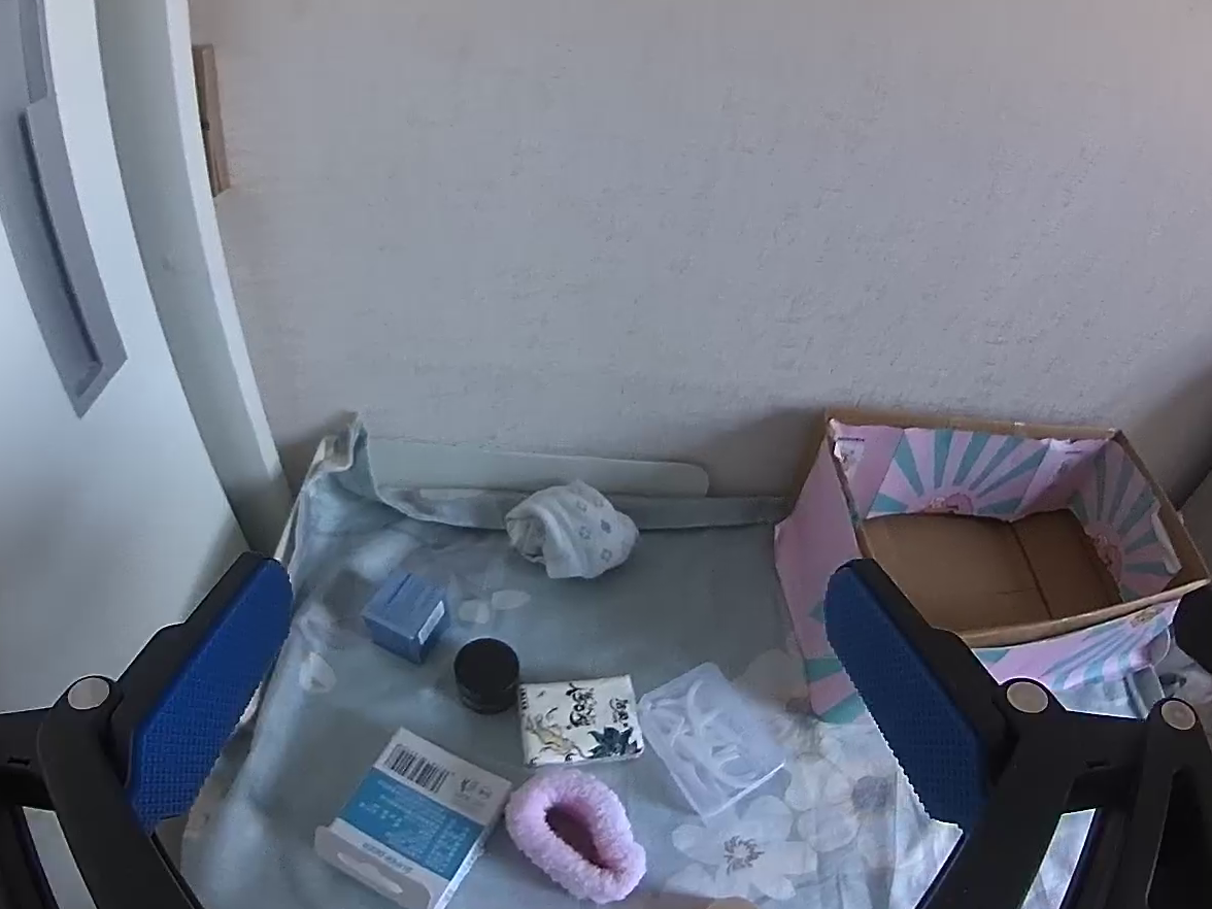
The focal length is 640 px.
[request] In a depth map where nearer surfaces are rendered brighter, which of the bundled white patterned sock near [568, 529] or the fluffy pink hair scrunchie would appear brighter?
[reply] The fluffy pink hair scrunchie
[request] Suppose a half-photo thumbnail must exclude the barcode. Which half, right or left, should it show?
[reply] Right
